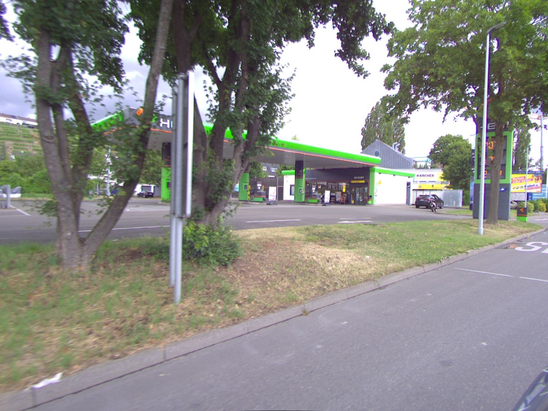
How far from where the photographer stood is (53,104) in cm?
434

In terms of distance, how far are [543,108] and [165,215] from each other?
61.3 ft

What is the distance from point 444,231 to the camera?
12935 mm

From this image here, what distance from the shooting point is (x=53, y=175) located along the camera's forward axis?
433 centimetres

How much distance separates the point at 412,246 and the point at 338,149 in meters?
24.4

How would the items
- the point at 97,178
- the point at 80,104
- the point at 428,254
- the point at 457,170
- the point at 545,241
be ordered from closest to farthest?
the point at 97,178 → the point at 80,104 → the point at 428,254 → the point at 545,241 → the point at 457,170

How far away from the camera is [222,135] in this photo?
6677 millimetres

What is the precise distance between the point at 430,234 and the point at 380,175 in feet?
92.5

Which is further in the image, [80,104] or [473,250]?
[473,250]

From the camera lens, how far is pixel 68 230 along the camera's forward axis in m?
4.54

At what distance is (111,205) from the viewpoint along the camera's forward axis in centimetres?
484

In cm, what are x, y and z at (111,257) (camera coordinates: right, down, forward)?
(-251, 78, 533)

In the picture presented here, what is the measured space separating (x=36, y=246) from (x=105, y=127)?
99.2 inches

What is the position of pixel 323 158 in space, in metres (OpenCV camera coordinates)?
(5.08, -4.66, 34.91)

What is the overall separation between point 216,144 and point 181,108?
2686 millimetres

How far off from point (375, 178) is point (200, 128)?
34779 millimetres

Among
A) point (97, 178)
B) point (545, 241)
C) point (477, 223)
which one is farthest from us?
point (477, 223)

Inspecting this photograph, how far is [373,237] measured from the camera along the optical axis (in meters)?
10.0

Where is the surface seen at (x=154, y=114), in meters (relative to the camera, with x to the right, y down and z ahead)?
(-1.54, -1.13, 4.39)

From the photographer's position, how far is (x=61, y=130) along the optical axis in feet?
14.5

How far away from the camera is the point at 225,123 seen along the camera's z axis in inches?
224

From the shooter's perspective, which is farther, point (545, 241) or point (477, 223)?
point (477, 223)

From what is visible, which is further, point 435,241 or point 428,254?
point 435,241
